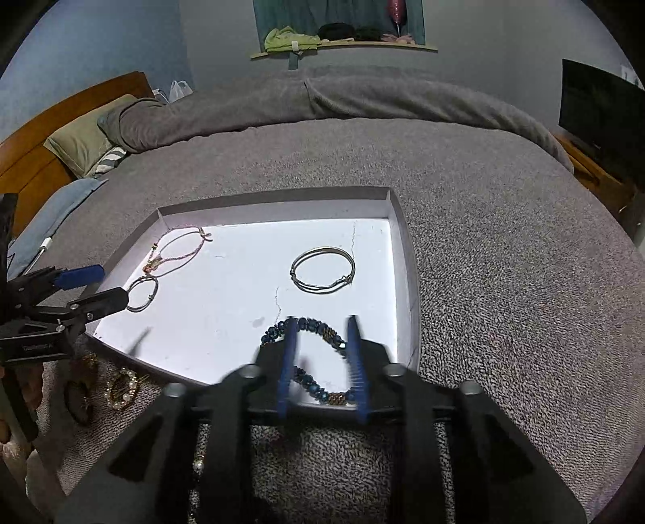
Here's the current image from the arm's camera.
How far does the camera sit from the surface at (x=403, y=321)? Use m.
Answer: 0.143
How far does the camera sit from the surface at (x=477, y=285)? Use m.
Answer: 0.160
How far does the camera sit from the surface at (x=354, y=309)? Use m.
Answer: 0.167
How far does the camera sit from the surface at (x=325, y=118)? Use m.
Answer: 0.596
